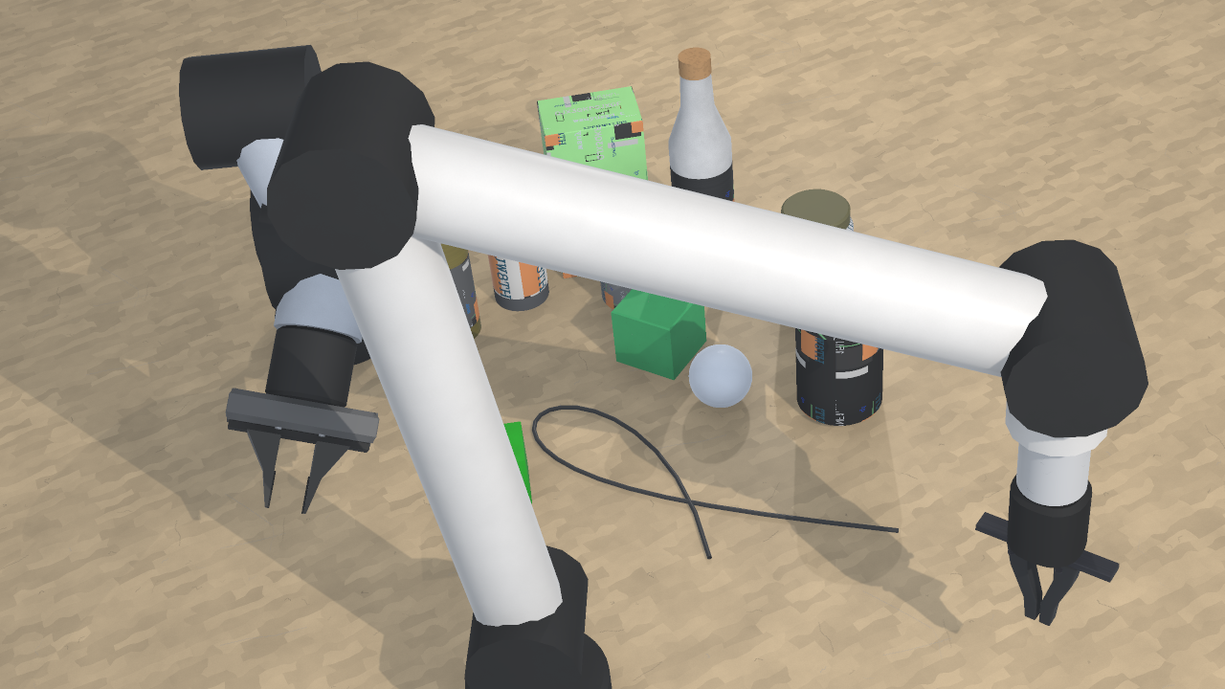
Operator: What depth would a depth sensor at the camera report for the block at (657,332) (metres)?
Robot: 1.53
Operator: What depth does the camera see the ball at (720,375) at (metres)?
Robot: 1.49
Operator: What's the straight distance from the block at (657,332) over to the ball at (720,375) (metres)?
Robot: 0.08
